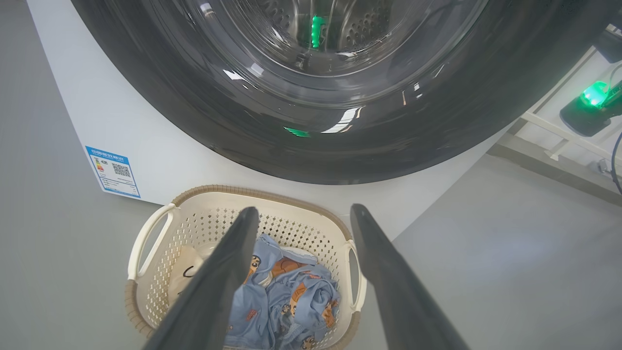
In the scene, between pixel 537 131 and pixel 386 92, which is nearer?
pixel 386 92

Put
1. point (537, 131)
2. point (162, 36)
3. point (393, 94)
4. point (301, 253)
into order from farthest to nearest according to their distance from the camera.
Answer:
1. point (537, 131)
2. point (301, 253)
3. point (393, 94)
4. point (162, 36)

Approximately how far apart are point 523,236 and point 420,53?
87.5cm

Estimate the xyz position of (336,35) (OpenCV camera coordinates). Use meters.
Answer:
(0.032, -0.159, 0.290)

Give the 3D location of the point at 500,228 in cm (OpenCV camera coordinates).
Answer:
(64.0, 20.5, 78.5)

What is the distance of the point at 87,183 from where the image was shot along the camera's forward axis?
0.454m

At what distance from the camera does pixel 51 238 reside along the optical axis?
0.371 meters

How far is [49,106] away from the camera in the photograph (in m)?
0.555

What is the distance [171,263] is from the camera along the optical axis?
33.9 cm

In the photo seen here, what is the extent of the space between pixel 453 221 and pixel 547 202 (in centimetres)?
70.0

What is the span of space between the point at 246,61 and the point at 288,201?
231 millimetres

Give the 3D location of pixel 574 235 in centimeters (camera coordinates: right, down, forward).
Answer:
(106.2, 27.6, 90.4)

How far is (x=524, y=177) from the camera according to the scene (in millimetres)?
1149

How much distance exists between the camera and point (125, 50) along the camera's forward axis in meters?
0.234

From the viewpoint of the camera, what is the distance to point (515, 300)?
0.583 metres

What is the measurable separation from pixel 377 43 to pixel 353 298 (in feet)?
1.136

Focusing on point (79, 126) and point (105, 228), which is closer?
point (79, 126)

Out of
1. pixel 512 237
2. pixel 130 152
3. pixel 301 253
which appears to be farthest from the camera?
pixel 512 237

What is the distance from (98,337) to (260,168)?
1.051 ft

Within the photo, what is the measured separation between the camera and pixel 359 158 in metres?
0.303

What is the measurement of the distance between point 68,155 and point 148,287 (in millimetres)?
403

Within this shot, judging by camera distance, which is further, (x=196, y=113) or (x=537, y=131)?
(x=537, y=131)

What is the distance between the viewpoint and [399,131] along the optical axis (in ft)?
0.930
